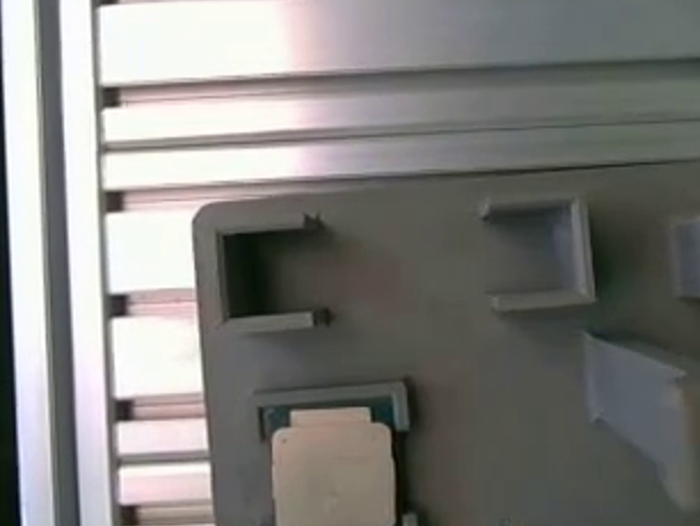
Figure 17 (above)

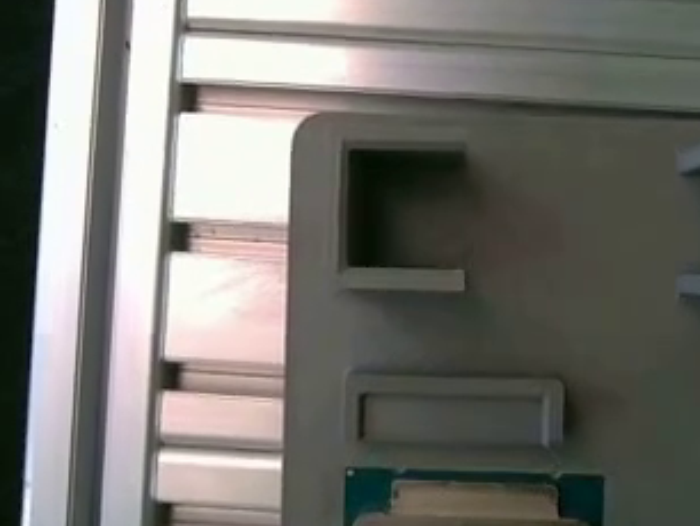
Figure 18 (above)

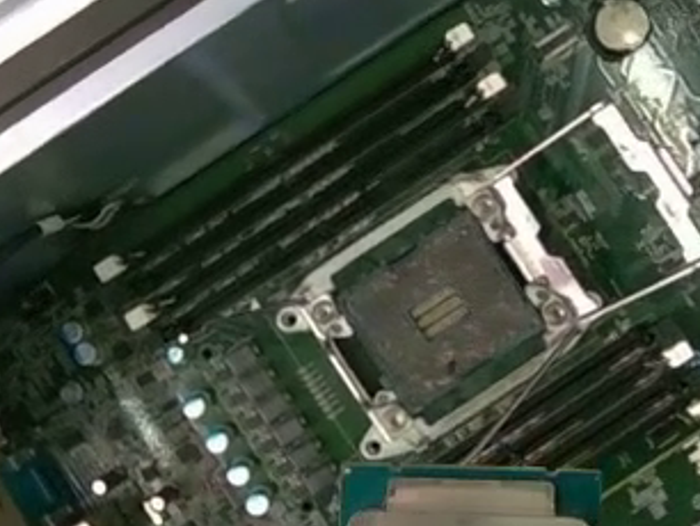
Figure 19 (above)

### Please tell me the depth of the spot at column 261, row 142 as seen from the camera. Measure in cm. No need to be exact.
34 cm

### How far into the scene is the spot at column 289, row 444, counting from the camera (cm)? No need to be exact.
33 cm

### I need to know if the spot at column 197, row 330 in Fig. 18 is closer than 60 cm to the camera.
yes

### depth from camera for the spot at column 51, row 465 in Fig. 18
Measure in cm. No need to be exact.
27 cm

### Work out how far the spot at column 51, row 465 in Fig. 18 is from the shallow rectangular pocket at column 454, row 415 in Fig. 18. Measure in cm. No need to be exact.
12 cm

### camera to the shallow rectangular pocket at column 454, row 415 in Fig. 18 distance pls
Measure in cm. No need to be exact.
24 cm

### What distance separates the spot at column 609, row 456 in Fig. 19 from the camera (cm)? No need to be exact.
32 cm

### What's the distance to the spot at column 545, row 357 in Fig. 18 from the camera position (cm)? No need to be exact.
25 cm

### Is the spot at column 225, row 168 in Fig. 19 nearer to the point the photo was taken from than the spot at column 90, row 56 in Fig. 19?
no

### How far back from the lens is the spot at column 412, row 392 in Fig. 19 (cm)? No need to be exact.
33 cm

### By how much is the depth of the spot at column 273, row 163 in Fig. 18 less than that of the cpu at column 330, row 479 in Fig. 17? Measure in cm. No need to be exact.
6 cm

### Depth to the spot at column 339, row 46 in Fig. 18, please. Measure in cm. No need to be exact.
26 cm

